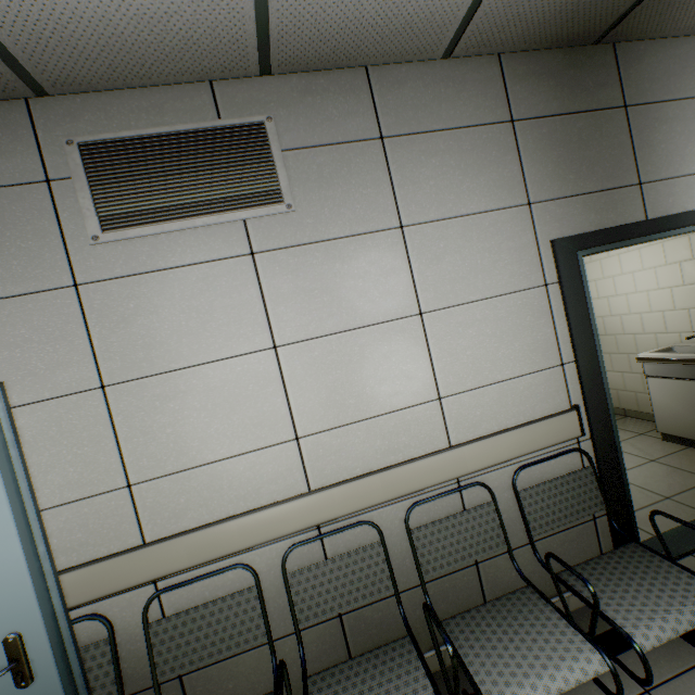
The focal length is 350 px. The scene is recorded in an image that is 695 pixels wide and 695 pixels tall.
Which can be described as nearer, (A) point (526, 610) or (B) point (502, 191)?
(A) point (526, 610)

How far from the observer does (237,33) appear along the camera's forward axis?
1.48 m

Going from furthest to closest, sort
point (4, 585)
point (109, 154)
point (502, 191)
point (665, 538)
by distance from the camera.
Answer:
point (665, 538), point (502, 191), point (109, 154), point (4, 585)

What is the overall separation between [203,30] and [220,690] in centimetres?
304

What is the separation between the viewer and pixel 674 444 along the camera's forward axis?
3.64 m

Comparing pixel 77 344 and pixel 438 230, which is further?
pixel 438 230

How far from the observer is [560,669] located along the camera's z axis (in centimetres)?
136

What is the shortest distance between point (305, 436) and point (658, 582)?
1800 mm

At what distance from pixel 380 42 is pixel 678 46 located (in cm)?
211

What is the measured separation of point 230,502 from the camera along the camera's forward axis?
1744 millimetres

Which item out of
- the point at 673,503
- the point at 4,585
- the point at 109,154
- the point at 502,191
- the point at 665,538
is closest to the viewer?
the point at 4,585

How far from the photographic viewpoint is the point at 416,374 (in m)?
1.93

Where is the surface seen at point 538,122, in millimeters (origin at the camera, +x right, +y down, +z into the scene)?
(1133, -1340, 2066)

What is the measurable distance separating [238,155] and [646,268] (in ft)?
14.8

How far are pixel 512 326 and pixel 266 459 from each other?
5.14 feet

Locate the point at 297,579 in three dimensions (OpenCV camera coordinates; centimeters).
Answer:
(-25, 115, 173)

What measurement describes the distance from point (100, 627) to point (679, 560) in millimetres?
3373

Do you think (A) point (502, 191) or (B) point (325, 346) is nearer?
(B) point (325, 346)

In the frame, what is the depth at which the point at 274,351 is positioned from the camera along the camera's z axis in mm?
1782

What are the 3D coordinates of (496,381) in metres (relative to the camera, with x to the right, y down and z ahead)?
(0.87, 0.20, 2.02)

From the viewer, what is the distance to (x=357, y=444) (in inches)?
73.4

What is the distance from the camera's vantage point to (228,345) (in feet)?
5.71

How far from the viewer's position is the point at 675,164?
7.40 ft
